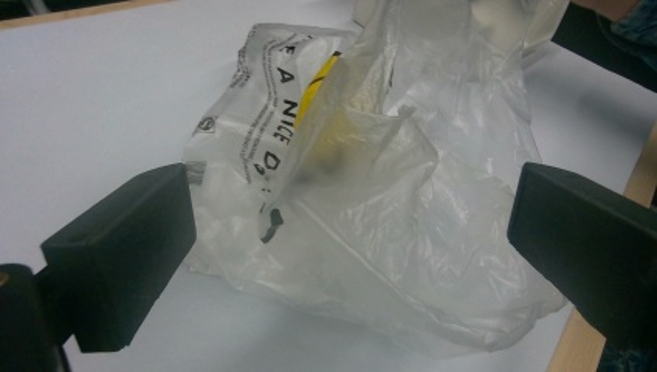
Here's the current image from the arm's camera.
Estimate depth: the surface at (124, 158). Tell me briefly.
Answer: 248mm from the camera.
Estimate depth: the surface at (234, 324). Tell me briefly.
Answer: 194mm from the camera.
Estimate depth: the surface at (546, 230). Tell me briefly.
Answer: 80mm from the camera.
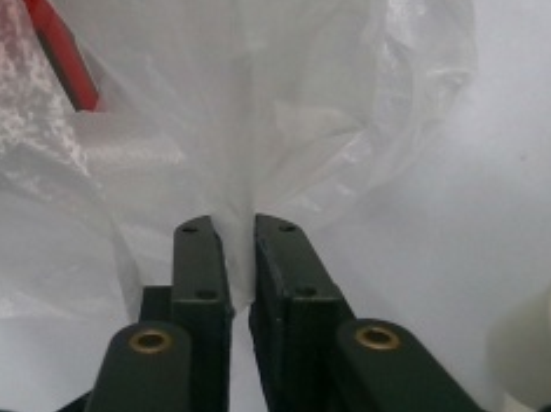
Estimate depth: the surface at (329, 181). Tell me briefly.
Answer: 172mm from the camera.
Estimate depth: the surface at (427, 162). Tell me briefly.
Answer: 176mm from the camera.
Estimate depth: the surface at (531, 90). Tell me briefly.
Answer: 190mm from the camera.
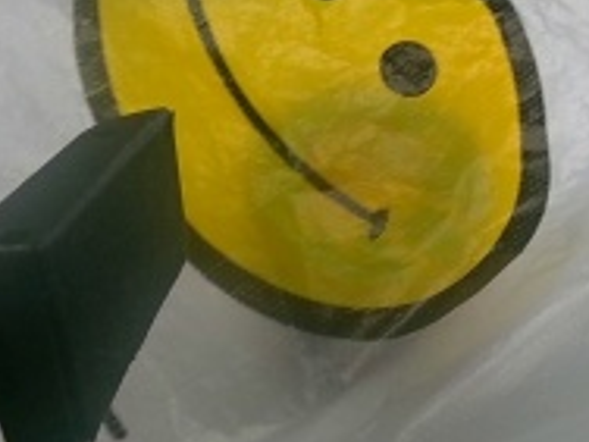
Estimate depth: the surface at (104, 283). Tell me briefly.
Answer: 84mm from the camera.
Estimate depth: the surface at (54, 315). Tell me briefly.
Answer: 74mm from the camera.
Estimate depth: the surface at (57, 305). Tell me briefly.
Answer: 74mm from the camera.
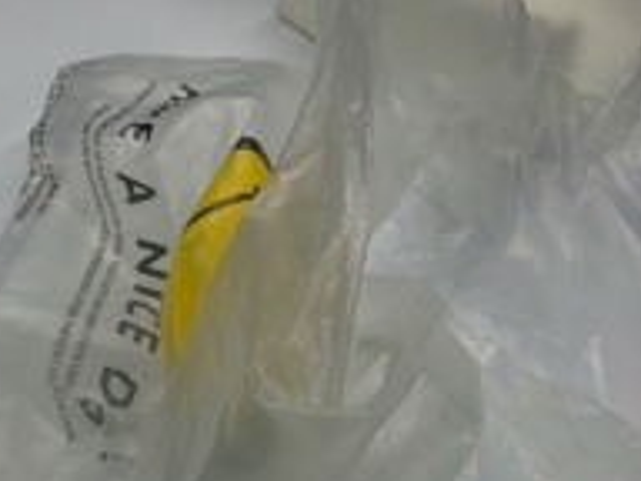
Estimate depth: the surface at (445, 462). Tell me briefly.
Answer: 149mm from the camera.
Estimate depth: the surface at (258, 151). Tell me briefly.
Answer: 239mm from the camera.
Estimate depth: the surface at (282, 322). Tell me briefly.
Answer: 124mm from the camera.
